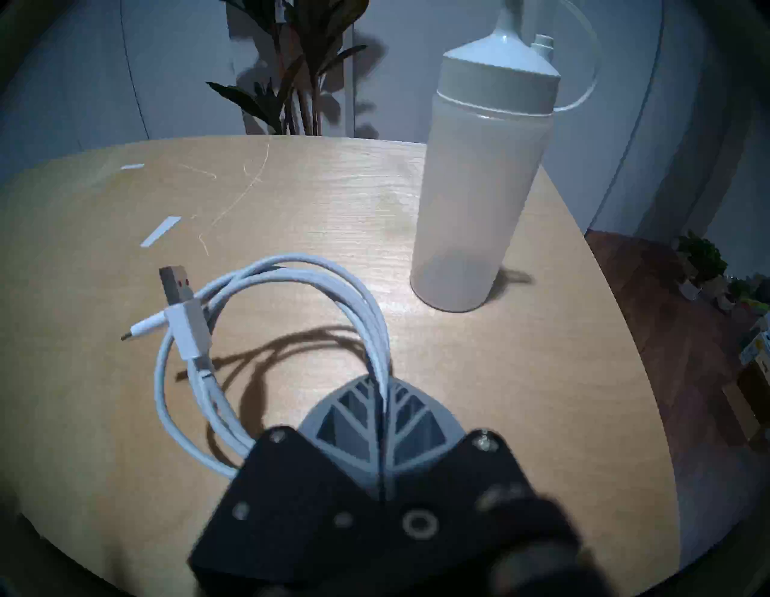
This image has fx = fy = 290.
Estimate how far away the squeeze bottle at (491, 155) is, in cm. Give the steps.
Physical span ≈ 4.7 cm
Edge pixels: (427, 146), (539, 163)
Apparent span = √((539 - 427)² + (163 - 146)²) = 113 px
Depth = focal length · physical span / apparent span = 290 · 4.7 / 113 = 12.1 cm
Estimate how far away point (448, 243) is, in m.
0.141
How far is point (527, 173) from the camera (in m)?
0.112
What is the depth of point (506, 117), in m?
0.095
